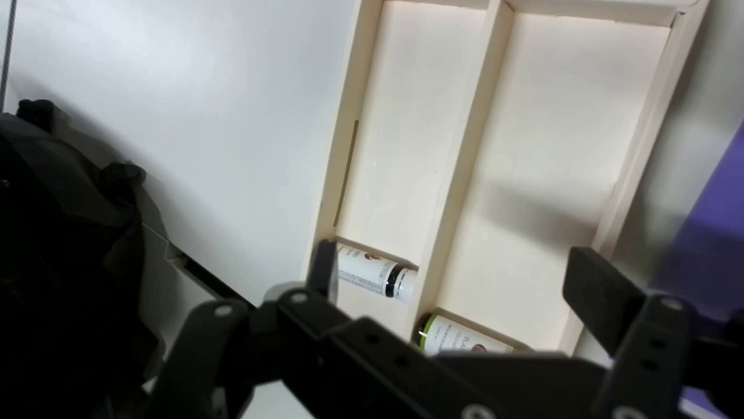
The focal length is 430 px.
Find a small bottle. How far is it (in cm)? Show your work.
Position in the image: (373, 272)
Opposite edges: (368, 289), (379, 257)
Size in the image = sqrt((379 - 368)^2 + (289 - 257)^2) = 34 px
Physical size ≈ 2.3 cm
Depth = focal length * physical size / size in the image = 430 * 2.3 / 34 = 29.1 cm
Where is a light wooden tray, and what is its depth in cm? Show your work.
Position in the image: (504, 98)
Opposite edges: (334, 124), (636, 185)
Size in the image = sqrt((636 - 334)^2 + (185 - 124)^2) = 308 px
Physical size ≈ 18.5 cm
Depth = focal length * physical size / size in the image = 430 * 18.5 / 308 = 25.8 cm
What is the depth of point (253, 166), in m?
0.358
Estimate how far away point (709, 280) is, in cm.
22.3
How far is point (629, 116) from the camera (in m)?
0.230
